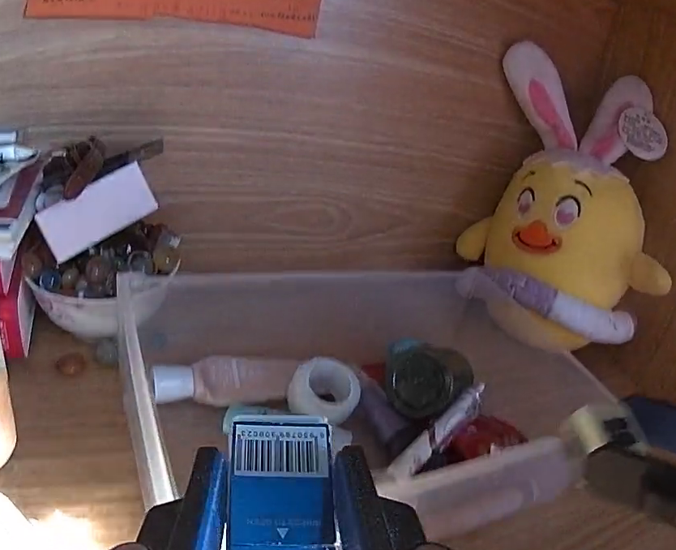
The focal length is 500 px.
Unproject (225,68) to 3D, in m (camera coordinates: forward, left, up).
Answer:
(0.335, 0.077, 0.152)

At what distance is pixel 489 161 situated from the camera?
1.543 feet

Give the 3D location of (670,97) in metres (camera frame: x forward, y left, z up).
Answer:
(0.382, -0.323, 0.180)

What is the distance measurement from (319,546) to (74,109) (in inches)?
12.70

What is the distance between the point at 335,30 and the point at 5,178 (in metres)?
0.26

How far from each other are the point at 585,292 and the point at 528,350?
9.6 cm

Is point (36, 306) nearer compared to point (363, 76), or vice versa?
point (36, 306)

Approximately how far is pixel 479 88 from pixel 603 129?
0.411ft

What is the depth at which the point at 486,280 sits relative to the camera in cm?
35.7

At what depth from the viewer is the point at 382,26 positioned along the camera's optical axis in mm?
363

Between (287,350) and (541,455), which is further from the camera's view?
(287,350)

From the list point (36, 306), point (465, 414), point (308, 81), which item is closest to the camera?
point (465, 414)

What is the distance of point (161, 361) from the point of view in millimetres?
283

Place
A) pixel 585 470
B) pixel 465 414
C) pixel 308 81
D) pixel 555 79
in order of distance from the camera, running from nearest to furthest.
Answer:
pixel 585 470 < pixel 465 414 < pixel 308 81 < pixel 555 79

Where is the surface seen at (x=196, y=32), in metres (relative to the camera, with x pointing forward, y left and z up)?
(0.313, 0.094, 0.174)

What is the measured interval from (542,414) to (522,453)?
12.0cm

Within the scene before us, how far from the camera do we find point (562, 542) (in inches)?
9.69

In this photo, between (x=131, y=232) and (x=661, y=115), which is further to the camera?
(x=661, y=115)

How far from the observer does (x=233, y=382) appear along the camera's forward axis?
0.29 m

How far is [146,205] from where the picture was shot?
11.32 inches

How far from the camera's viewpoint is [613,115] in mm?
408

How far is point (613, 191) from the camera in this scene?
0.38 metres

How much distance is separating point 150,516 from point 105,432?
0.19 metres
